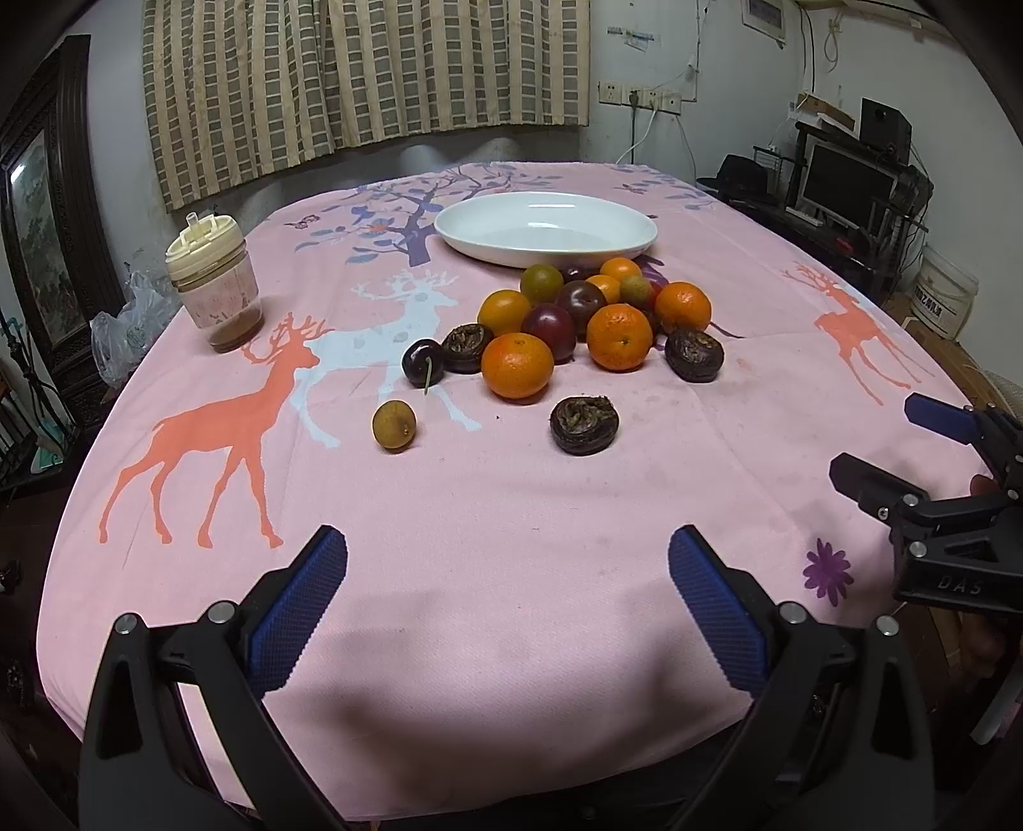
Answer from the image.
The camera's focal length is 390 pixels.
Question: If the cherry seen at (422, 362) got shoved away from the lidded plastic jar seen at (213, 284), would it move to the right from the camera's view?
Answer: yes

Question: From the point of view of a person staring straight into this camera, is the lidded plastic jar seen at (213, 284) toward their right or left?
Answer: right

